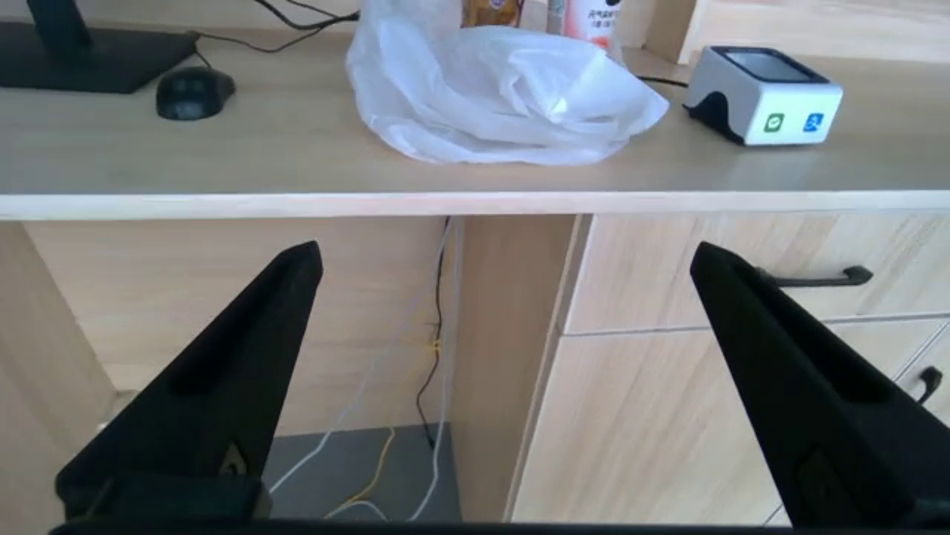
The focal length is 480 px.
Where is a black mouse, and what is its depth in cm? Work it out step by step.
Pixel: (195, 91)
Edges: (156, 93), (233, 93)
Apparent span = 233 - 156 = 77 px
Actual span: about 6.3 cm
Distance from the camera = focal length * actual span / apparent span = 480 * 6.3 / 77 = 39.3 cm
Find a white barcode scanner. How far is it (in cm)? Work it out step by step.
Pixel: (765, 91)
Edges: (693, 69), (829, 129)
Apparent span = sqrt((829 - 693)^2 + (129 - 69)^2) = 149 px
Actual span: about 14.1 cm
Distance from the camera = focal length * actual span / apparent span = 480 * 14.1 / 149 = 45.4 cm
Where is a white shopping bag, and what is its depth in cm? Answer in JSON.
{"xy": [505, 89], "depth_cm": 27.8}
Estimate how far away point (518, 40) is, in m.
0.28
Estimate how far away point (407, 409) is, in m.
1.18
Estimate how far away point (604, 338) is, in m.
0.47
